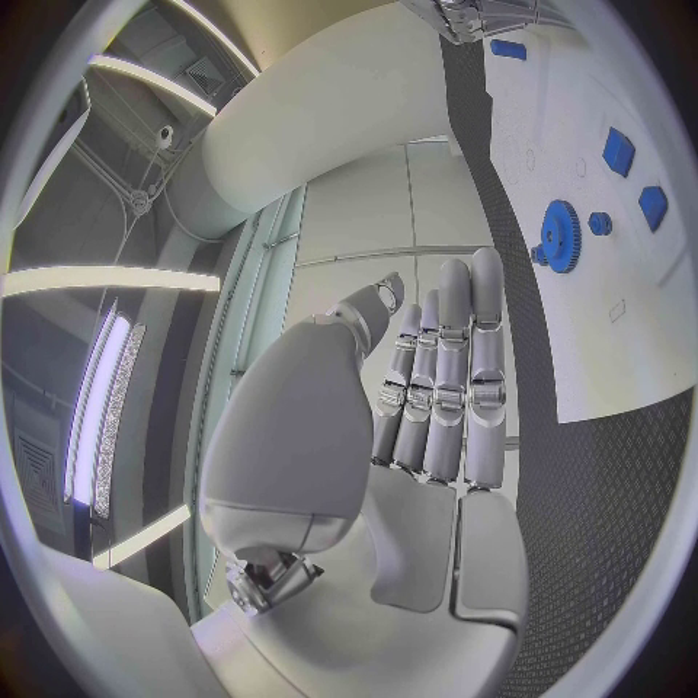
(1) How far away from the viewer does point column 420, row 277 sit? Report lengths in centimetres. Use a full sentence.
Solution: From where the picture was taken, point column 420, row 277 is about 99.4cm away.
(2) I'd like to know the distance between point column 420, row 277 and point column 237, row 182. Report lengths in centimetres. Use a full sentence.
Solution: Taking depth into account, point column 420, row 277 and point column 237, row 182 are 139.0cm apart.
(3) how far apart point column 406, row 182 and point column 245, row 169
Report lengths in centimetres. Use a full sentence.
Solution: Measured point to point, point column 406, row 182 and point column 245, row 169 are 111.2cm apart.
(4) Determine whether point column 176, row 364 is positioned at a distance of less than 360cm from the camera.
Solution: yes
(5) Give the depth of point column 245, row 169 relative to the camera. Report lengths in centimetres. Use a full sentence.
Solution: From the look of it, point column 245, row 169 is 103.3cm from the camera.
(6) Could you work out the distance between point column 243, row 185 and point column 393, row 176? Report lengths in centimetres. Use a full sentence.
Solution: The estimated distance from point column 393, row 176 to point column 243, row 185 is 109.0cm.
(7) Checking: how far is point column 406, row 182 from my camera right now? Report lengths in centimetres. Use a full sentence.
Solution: The z-distance from the camera to point column 406, row 182 is 112.5cm.
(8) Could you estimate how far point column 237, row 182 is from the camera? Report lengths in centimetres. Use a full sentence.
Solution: From where the picture was taken, point column 237, row 182 is about 111.6cm away.
